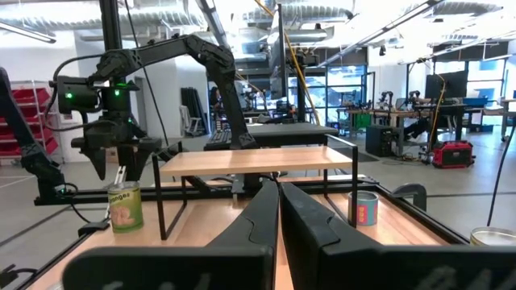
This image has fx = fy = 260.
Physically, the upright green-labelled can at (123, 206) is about eleven centimetres in length.
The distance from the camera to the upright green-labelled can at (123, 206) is fifty-seven centimetres.
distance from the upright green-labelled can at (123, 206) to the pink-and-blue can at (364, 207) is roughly fifty-two centimetres
